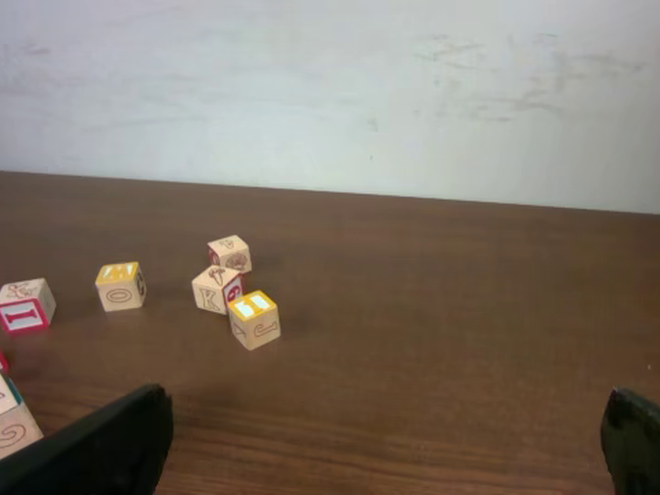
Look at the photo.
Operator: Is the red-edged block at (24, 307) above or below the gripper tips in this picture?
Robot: Above
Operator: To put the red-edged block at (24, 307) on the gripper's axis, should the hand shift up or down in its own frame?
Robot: Down
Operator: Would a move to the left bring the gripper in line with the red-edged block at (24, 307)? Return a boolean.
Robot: True
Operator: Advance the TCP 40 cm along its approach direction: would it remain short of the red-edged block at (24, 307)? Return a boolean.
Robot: False
